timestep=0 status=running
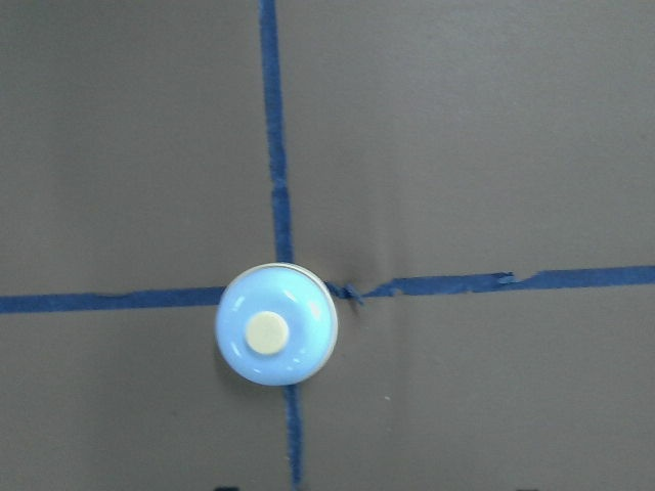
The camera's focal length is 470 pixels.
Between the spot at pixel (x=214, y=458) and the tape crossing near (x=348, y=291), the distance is 12.0 centimetres.
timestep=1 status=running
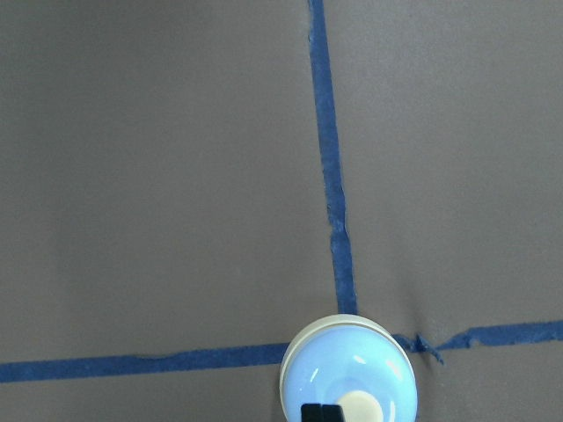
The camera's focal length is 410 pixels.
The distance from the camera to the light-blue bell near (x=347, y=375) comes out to 17.0 centimetres.
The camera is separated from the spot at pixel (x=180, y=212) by 21.4 centimetres.
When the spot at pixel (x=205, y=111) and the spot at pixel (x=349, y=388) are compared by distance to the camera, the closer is the spot at pixel (x=349, y=388).
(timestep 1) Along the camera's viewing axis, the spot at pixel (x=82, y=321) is 21.1 centimetres out.
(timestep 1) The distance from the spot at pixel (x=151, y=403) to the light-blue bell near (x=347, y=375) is 10.5 centimetres.
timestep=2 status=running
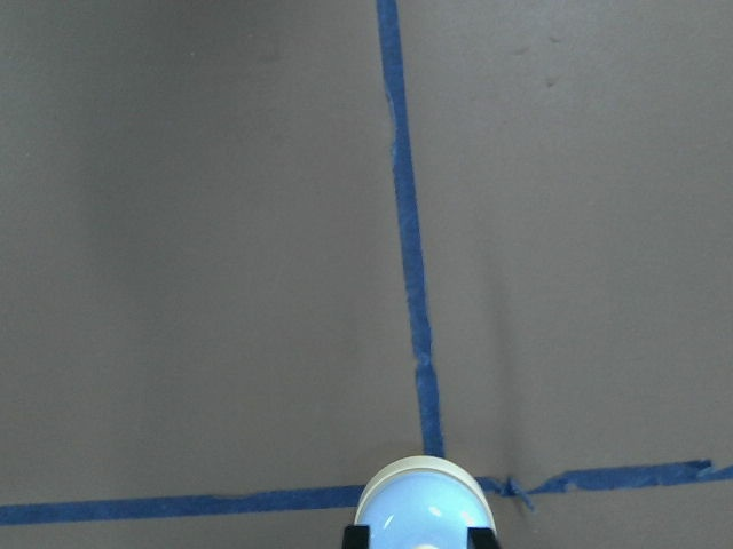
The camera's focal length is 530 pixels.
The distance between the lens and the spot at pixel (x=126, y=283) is 26.9 centimetres.
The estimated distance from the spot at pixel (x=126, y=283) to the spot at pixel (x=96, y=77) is 10.9 centimetres.
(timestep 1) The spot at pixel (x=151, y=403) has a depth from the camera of 20.7 centimetres.
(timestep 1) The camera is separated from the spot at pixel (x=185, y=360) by 20.8 centimetres.
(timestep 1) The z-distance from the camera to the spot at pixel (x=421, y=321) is 20.6 centimetres.
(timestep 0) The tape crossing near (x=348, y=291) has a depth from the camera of 26.4 centimetres.
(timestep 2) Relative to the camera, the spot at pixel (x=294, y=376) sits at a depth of 26.0 centimetres.
